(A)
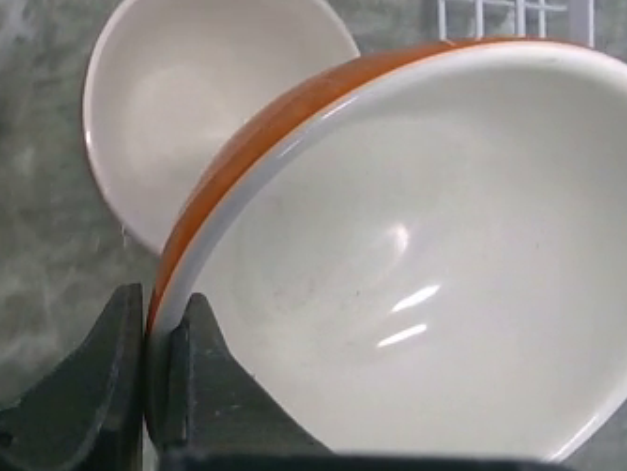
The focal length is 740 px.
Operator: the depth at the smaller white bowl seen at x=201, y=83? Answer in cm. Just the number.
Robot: 31.1
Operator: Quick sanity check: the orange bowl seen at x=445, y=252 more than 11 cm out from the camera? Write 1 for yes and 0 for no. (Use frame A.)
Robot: 1
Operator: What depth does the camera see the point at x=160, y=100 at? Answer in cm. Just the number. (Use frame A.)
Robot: 30.8
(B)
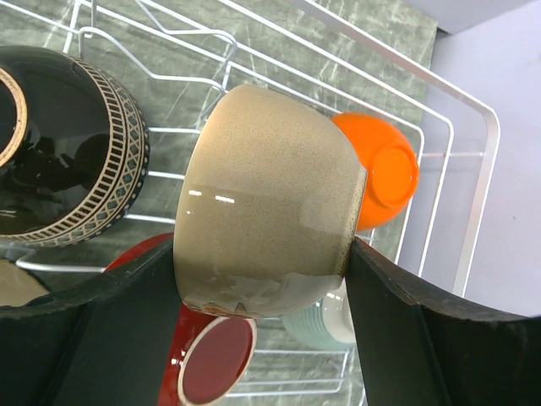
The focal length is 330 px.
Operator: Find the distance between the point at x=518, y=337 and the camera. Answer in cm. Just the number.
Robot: 4.4
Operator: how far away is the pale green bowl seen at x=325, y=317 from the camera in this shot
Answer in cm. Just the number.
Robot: 27.3
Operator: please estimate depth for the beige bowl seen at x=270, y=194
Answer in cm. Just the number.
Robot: 11.9
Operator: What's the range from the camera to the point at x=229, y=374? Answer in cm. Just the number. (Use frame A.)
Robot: 9.8
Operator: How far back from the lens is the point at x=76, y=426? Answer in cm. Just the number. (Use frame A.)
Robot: 7.7
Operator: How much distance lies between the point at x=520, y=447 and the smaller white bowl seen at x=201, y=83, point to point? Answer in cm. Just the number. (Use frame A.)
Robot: 19.8
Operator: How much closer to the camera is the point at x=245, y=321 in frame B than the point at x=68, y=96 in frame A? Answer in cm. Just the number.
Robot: 9.2
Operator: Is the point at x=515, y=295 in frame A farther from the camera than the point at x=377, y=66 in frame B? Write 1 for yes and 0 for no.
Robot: 0
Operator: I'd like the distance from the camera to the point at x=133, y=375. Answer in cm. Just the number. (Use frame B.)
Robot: 9.4
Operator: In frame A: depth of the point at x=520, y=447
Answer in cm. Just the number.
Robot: 18.3
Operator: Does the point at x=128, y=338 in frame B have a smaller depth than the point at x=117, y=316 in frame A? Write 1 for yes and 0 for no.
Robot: 1
